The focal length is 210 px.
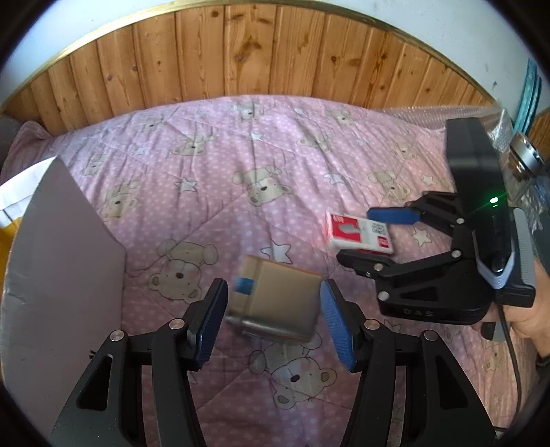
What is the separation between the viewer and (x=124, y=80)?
282 millimetres

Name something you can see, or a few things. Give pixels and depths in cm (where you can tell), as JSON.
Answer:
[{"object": "grey cardboard container", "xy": [62, 275]}, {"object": "wooden panel wall", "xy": [258, 55], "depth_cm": 30.5}, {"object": "pink bear quilt", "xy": [223, 179], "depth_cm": 23.5}, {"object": "small brown cardboard box", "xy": [275, 299], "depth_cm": 11.3}]

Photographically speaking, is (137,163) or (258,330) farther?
(137,163)

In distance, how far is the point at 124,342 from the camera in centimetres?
5.7

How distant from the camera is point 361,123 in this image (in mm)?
353

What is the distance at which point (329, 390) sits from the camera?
0.403ft

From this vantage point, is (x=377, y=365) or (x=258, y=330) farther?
(x=258, y=330)

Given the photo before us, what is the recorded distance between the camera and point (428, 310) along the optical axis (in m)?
0.10

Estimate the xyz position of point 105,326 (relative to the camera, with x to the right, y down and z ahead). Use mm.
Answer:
(-123, 72, 107)

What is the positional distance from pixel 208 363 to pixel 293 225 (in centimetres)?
14.5

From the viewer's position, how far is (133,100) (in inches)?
12.92

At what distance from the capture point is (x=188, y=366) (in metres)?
0.06

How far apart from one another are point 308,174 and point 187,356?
0.23m

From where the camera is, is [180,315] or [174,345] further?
[180,315]

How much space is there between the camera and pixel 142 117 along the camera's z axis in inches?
12.70

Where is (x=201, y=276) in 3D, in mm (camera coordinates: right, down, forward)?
(-59, 40, 169)

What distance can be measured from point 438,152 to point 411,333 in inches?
16.44

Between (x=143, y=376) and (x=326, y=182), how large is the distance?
0.27 m
